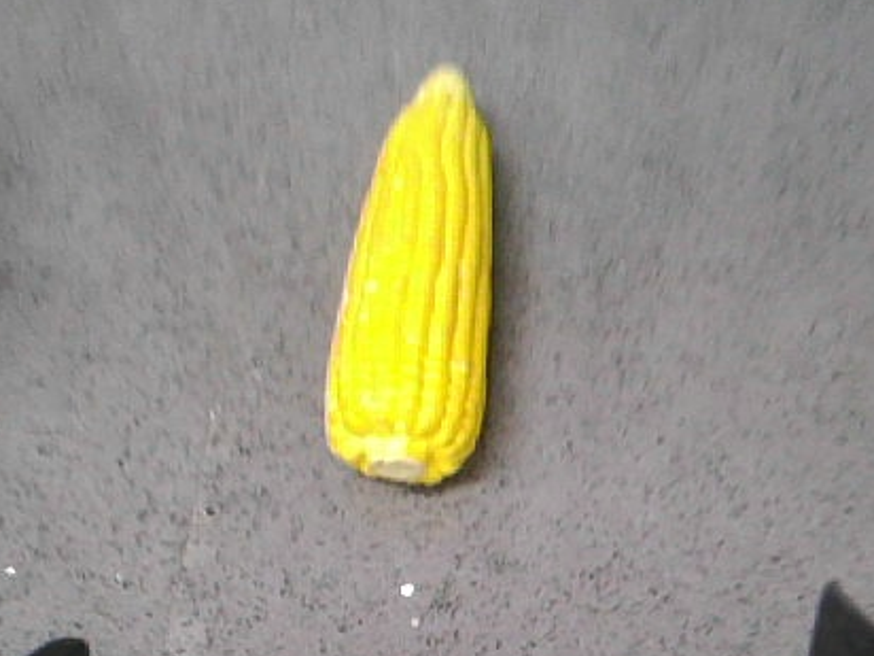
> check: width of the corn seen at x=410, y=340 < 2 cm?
no
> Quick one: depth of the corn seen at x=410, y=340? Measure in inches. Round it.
The corn seen at x=410, y=340 sits about 13 in away.
